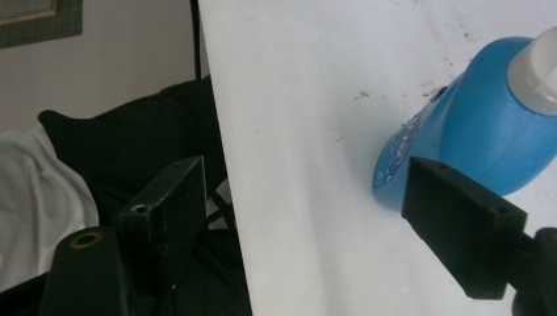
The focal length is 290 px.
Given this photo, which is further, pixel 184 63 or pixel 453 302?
pixel 184 63

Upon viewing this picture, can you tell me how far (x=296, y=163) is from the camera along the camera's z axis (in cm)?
29.8

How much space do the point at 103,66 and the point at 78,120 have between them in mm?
869

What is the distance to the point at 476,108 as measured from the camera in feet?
0.428

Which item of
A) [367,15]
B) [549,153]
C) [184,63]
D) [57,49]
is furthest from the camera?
[57,49]

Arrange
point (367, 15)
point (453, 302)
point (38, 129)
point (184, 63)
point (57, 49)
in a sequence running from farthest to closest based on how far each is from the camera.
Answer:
1. point (57, 49)
2. point (184, 63)
3. point (38, 129)
4. point (367, 15)
5. point (453, 302)

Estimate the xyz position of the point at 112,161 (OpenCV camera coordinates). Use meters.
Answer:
(-0.232, 0.005, 0.397)

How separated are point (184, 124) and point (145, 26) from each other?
961mm

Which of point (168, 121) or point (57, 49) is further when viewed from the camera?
point (57, 49)

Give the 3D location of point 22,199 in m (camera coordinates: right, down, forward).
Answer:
(-0.290, 0.047, 0.322)

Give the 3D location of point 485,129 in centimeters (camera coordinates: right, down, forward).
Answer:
(9.4, -1.3, 12.8)

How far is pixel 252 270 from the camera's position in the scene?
0.906 feet

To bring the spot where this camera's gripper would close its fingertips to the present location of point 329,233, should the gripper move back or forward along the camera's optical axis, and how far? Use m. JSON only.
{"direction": "forward", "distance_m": 0.166}

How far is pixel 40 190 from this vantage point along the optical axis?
0.338 meters

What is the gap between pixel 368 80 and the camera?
0.314 m

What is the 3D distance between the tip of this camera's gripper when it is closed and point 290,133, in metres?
0.197

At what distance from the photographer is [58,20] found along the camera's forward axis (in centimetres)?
119.6

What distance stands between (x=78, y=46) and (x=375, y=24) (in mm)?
1274

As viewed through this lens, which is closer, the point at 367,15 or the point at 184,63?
the point at 367,15

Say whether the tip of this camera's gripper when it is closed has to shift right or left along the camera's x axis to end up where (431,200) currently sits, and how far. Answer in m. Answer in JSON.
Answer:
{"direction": "right", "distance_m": 0.037}

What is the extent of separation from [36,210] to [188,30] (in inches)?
38.29

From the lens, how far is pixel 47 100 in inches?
43.18

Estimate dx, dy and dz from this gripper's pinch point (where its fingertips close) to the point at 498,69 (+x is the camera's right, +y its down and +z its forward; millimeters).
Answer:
(90, -46, 14)

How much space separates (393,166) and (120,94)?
3.672 ft

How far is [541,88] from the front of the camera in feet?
0.356

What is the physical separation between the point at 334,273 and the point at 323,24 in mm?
275

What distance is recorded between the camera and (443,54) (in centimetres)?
31.4
